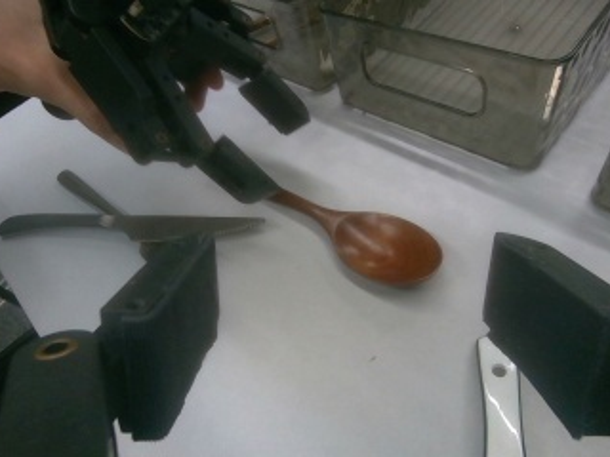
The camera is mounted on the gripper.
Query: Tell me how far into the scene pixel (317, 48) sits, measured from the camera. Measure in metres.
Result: 0.303 m.
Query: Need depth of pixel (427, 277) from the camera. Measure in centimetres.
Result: 20.5 cm.
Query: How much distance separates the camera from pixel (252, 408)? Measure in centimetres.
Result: 20.7 cm.
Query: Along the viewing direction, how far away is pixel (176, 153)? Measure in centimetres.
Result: 18.9 cm.
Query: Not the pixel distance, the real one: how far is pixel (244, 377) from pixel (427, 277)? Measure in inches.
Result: 4.2 in.
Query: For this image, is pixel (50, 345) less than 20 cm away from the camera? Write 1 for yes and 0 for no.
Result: 1
